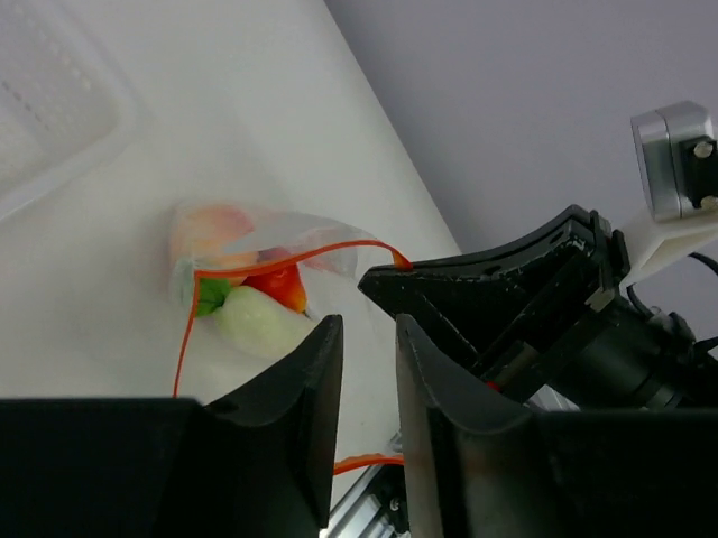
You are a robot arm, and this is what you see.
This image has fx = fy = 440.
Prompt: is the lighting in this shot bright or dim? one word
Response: Dim

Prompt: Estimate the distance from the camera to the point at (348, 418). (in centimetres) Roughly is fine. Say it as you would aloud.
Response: Fifty centimetres.

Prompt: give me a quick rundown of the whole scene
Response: A clear bag with orange edging sits on a white surface with some colourful produce-like items inside, and a black gripper on the right is at the bag's edge. Part of a white plastic basket shows at the top left. The dark jaws of the camera's own gripper fill the bottom of the frame.

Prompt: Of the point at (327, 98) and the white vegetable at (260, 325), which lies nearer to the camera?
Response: The white vegetable at (260, 325).

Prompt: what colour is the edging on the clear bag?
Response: Orange-red

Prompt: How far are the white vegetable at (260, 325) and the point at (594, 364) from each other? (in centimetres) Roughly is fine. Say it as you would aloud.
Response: Twenty-six centimetres.

